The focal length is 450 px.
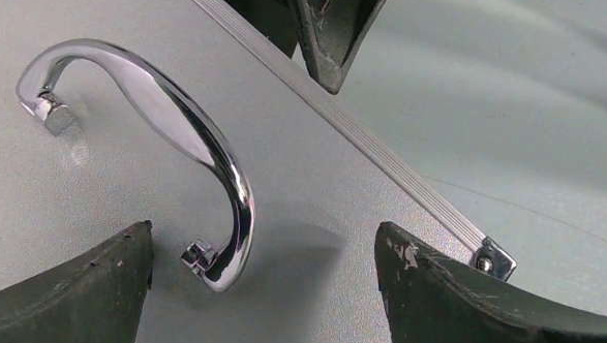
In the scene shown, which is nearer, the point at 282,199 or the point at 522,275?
the point at 282,199

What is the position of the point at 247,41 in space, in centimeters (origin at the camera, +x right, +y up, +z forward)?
(-2.3, 5.2, 17.8)

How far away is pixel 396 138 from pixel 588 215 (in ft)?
0.547

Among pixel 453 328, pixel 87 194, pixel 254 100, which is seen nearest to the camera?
pixel 453 328

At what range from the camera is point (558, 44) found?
1.340 feet

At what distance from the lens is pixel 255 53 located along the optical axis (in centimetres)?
17.8

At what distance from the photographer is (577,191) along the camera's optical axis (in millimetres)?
374

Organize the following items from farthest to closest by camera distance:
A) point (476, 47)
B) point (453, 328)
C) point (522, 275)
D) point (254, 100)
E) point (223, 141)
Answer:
point (476, 47)
point (522, 275)
point (254, 100)
point (223, 141)
point (453, 328)

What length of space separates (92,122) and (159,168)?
0.100 ft

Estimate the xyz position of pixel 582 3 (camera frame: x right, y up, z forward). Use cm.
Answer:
(25.2, 15.3, 42.6)

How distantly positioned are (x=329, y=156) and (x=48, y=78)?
4.13 inches

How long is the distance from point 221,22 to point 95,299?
121 millimetres

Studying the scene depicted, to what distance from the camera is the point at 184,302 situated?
0.482ft

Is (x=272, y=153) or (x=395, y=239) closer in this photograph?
(x=395, y=239)

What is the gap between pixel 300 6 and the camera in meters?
0.182

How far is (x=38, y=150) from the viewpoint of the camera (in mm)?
151

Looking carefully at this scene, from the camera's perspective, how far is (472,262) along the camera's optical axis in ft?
0.558

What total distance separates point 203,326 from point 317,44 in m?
0.118

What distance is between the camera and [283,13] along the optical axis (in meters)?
0.258

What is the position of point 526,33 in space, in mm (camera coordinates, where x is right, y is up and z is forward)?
(193, 120, 404)

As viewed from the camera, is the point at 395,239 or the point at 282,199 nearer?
the point at 395,239

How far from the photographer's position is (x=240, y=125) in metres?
0.168

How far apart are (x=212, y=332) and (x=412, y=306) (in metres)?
0.069
